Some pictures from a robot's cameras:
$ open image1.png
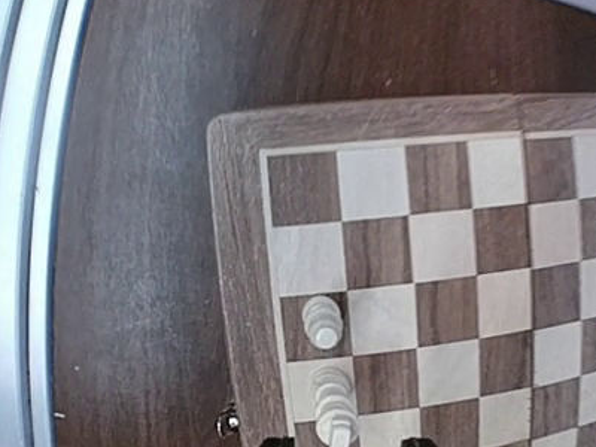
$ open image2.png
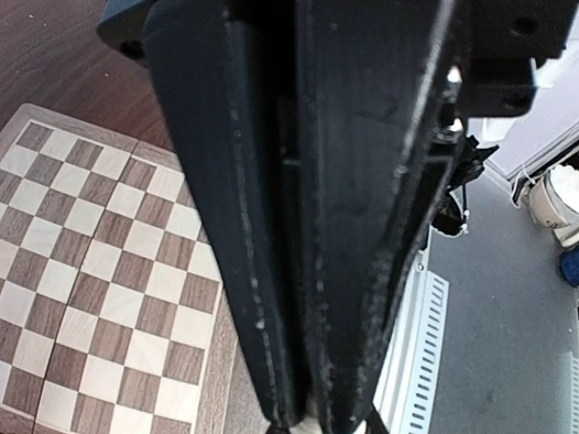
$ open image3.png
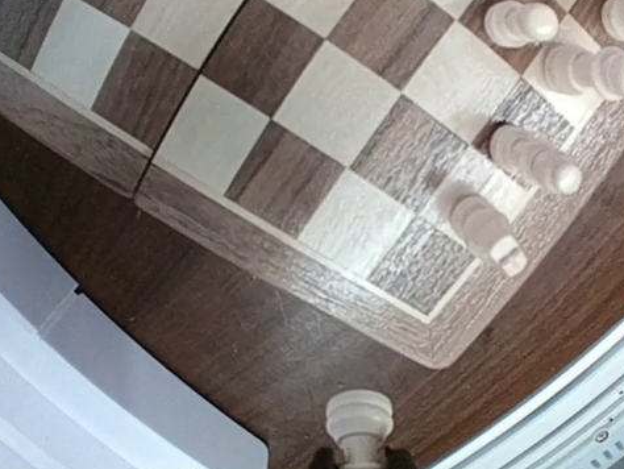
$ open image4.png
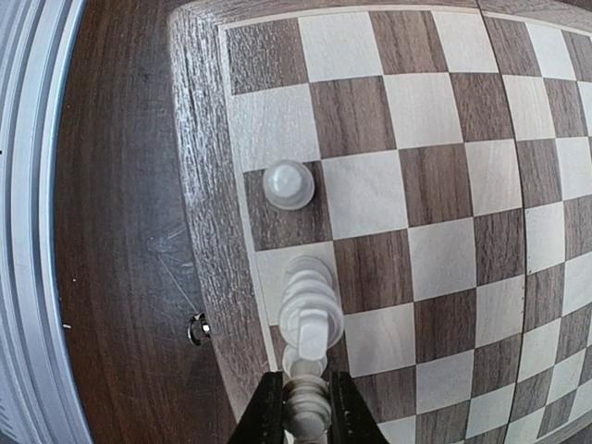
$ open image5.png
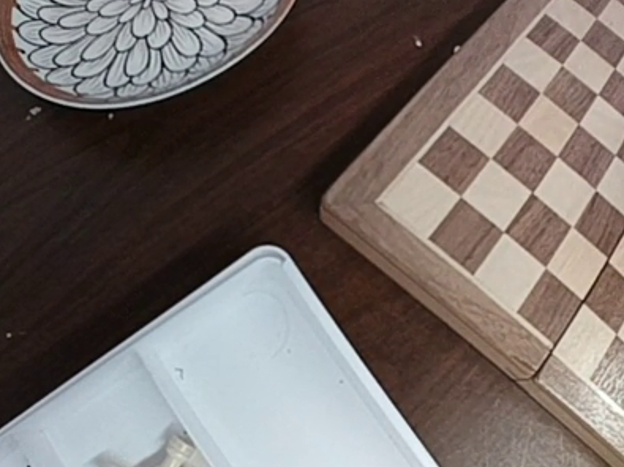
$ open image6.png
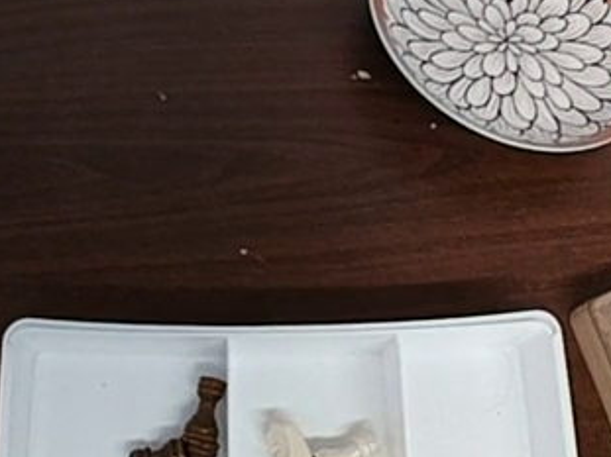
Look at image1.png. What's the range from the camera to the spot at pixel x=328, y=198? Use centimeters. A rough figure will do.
Close to 22 cm.

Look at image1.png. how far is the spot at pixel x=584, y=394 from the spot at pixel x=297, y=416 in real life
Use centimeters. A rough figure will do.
15 cm

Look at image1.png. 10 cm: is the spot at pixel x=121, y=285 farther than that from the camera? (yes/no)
Yes

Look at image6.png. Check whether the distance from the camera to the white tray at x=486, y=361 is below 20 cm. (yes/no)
No

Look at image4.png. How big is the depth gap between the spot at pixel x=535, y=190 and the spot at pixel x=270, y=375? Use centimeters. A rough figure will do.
Looks like 3 cm.

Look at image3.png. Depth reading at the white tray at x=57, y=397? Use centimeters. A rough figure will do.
That's 21 cm.

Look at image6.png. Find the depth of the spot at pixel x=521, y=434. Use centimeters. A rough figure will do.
33 cm, roughly.

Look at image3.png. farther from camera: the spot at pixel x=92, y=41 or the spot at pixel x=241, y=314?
The spot at pixel x=241, y=314, I'd say.

